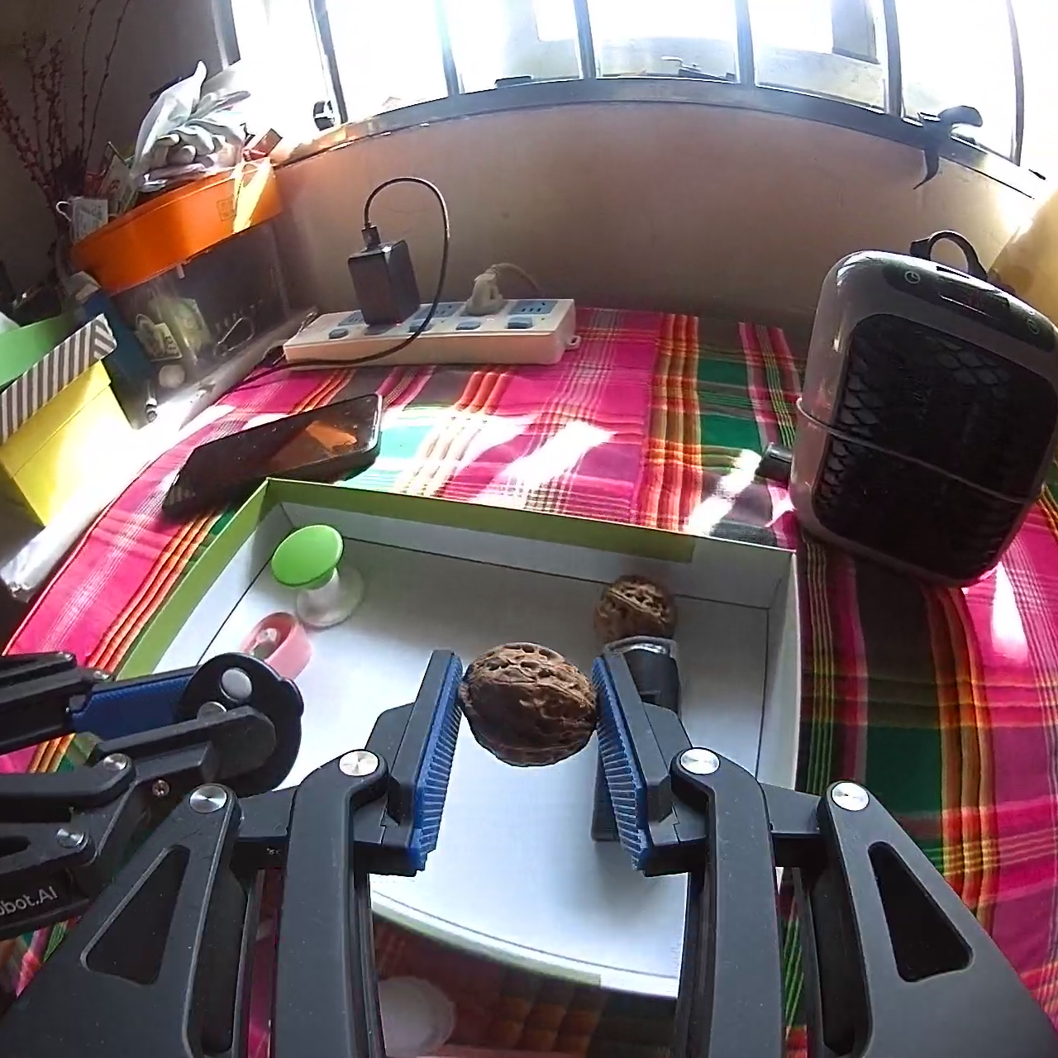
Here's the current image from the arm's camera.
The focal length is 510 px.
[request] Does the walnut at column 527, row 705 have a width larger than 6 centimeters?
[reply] Nope
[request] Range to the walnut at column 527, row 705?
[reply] About 102 millimeters
